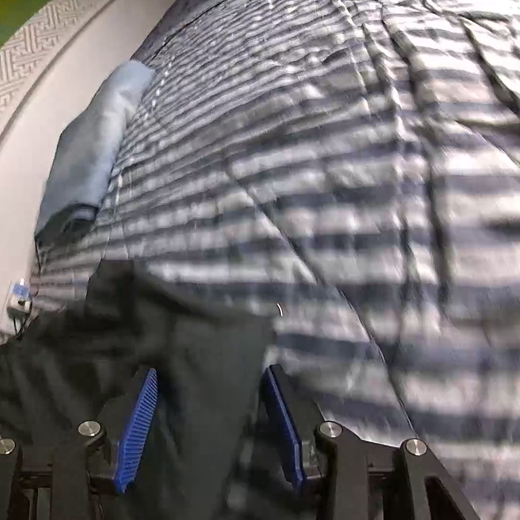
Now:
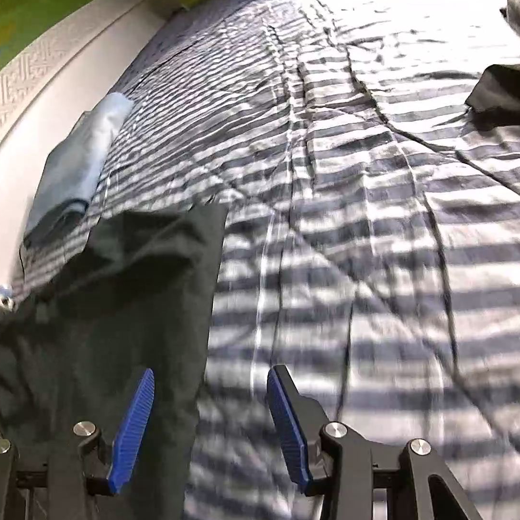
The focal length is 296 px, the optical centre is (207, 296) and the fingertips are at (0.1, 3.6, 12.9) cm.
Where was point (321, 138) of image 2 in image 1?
[460, 193]
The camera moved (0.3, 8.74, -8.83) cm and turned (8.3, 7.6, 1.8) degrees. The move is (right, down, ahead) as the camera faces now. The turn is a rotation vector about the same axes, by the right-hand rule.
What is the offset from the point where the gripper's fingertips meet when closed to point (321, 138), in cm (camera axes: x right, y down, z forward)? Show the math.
Same point in image 1: (460, 193)
Lens distortion: too large to triangulate
Depth: about 18.7 cm
Right of the camera: about 8.5 cm
Down from the camera: about -11.9 cm
Offset = (right, down, depth) - fingertips = (8.5, -11.9, 18.7) - (0.1, 3.6, 12.9) = (8.4, -15.5, 5.8) cm
If I closed now, would that point be between the fingertips? no
